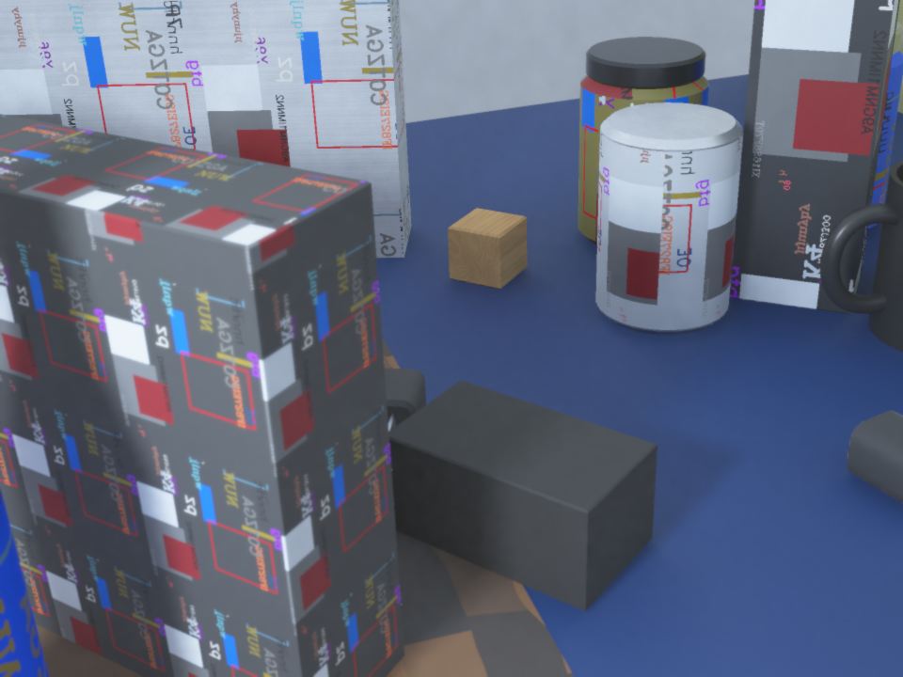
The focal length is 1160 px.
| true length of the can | 5.0 inches. |
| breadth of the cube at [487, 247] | 1.9 inches. |
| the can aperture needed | 2.8 inches. |
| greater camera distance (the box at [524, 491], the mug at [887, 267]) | The mug. |
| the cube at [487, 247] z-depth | 26.8 inches. |
